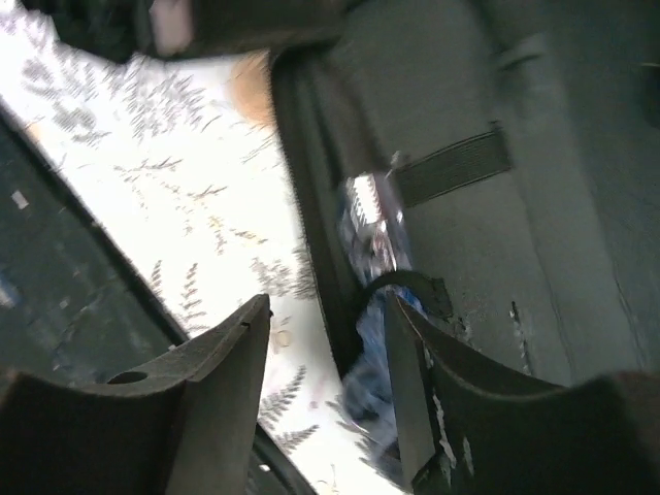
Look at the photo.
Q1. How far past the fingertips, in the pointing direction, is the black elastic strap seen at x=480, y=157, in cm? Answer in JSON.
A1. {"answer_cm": 4.7}

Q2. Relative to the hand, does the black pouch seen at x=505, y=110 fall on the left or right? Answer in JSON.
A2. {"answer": "right"}

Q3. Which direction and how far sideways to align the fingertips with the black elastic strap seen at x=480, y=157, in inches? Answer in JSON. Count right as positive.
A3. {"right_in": 2.3}

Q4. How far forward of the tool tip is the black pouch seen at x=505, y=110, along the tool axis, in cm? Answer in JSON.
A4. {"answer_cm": 5.6}

